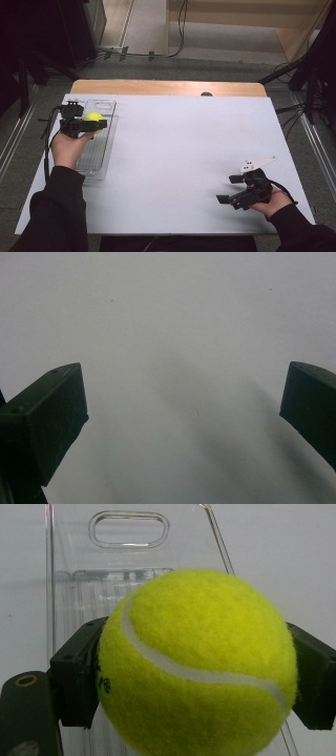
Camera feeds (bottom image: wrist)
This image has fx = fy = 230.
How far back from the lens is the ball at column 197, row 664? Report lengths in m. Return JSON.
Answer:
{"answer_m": 0.057}
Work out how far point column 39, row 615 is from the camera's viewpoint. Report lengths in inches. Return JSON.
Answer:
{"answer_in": 6.9}
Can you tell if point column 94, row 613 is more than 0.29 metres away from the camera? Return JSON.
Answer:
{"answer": false}
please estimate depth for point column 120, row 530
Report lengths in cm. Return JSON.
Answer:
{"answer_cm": 22.4}
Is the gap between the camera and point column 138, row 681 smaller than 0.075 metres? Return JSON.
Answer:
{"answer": true}
